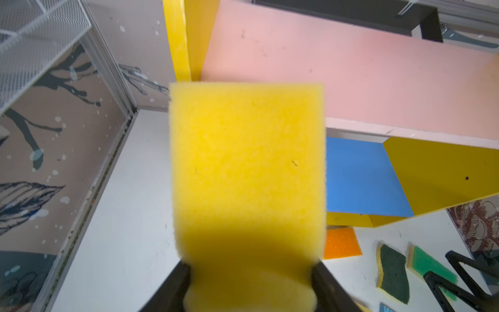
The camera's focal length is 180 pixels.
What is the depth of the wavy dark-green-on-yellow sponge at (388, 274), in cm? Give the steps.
Physical span ≈ 7.3 cm
Edges: (379, 274), (406, 274)
Span in the image = 406 - 379 = 27 px
Distance from the camera = focal length × physical span / span in the image = 180 × 7.3 / 27 = 48.7 cm
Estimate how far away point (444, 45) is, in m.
0.290
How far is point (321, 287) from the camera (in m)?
0.067
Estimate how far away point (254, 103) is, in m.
0.076
